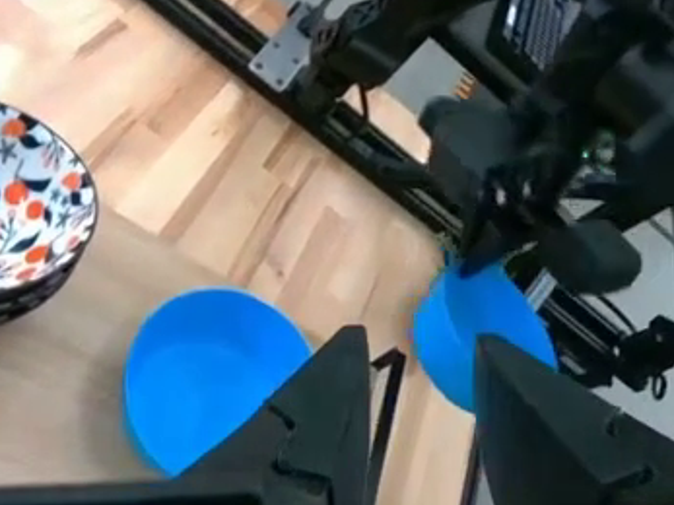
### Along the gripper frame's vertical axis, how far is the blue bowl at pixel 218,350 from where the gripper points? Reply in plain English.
In the gripper's frame, the vertical correction needed to align with the blue bowl at pixel 218,350 is 14.7 cm down.

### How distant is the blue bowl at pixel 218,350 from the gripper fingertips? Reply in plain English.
The straight-line distance between the gripper tips and the blue bowl at pixel 218,350 is 32.4 cm.

